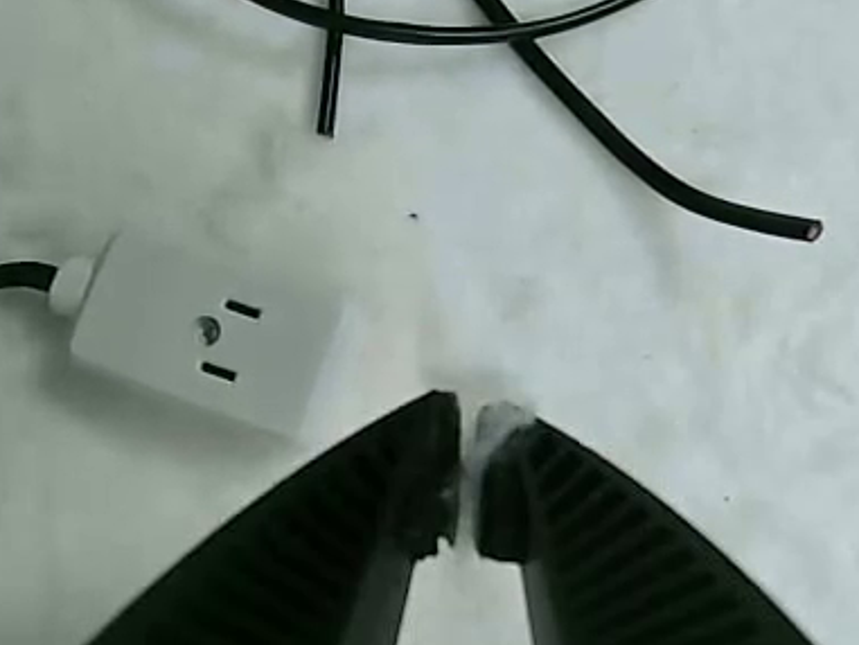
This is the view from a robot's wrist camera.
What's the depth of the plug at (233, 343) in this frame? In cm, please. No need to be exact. About 18cm
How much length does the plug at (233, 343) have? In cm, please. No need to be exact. About 5cm
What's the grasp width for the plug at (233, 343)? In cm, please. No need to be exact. About 3cm
